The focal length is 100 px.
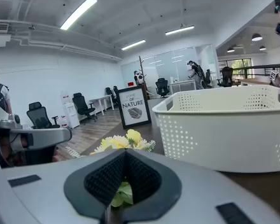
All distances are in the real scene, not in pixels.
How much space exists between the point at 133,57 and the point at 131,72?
864mm

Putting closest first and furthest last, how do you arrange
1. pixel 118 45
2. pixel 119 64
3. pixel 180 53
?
pixel 180 53 < pixel 118 45 < pixel 119 64

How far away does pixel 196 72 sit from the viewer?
11.556 ft

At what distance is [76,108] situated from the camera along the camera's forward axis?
10.354 ft

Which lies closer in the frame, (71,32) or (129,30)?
(71,32)

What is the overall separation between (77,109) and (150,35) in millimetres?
5030

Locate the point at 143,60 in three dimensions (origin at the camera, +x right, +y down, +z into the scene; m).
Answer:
(0.273, -2.772, 4.817)

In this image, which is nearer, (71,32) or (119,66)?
(71,32)

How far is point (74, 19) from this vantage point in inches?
52.80

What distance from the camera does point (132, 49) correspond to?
192.15 inches

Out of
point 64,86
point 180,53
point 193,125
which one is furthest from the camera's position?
point 180,53

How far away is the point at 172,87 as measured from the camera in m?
4.156

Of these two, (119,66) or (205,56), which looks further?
(119,66)

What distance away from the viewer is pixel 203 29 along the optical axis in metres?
3.113

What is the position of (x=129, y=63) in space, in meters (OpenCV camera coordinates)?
(-0.615, -2.867, 5.212)

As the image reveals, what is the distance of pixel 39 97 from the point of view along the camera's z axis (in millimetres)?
2008

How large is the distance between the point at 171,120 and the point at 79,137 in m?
2.663

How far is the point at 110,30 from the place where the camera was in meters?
3.333

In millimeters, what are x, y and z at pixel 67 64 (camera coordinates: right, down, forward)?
(-2737, -1790, 2802)

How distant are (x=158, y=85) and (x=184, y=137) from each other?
4061mm

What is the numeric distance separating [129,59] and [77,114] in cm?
413.5

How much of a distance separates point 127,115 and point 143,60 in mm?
5144

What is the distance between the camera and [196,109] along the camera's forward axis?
368mm
